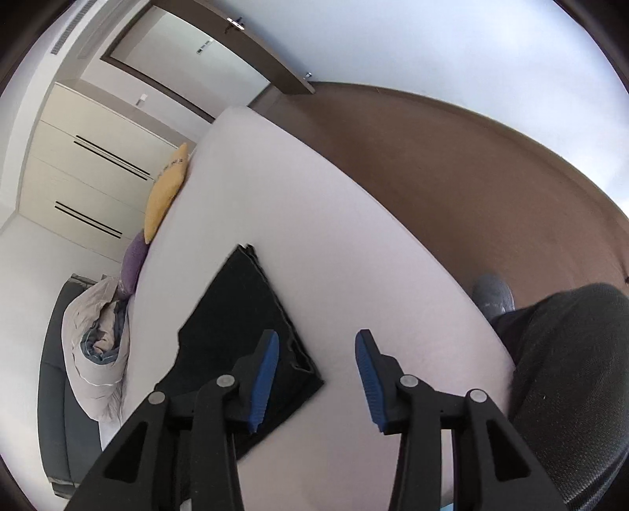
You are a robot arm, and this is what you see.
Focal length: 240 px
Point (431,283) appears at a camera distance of 18 cm.
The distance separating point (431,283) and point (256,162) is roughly 50 cm.
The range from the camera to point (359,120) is 133 cm.
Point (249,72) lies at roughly 252 cm from the camera.
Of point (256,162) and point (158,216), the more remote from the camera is point (158,216).
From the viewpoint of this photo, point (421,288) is 19 cm away.
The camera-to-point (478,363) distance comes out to 13 cm.
